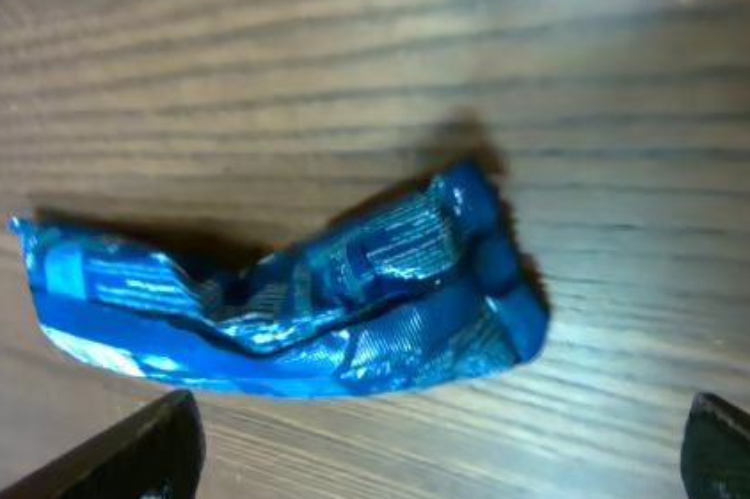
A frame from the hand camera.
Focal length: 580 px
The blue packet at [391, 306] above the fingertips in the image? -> Yes.
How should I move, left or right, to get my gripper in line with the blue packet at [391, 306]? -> I'm going with left.
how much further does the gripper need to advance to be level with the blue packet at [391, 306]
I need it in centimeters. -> Around 4.8 cm to go.
